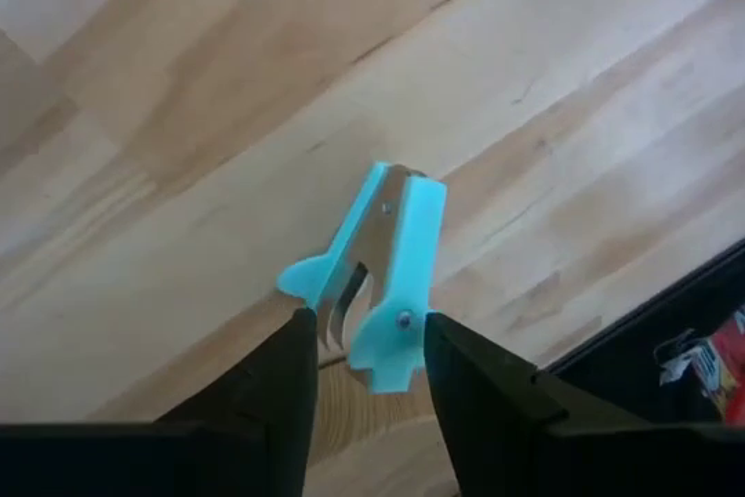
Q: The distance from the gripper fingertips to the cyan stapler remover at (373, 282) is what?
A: I estimate 0.012 m.
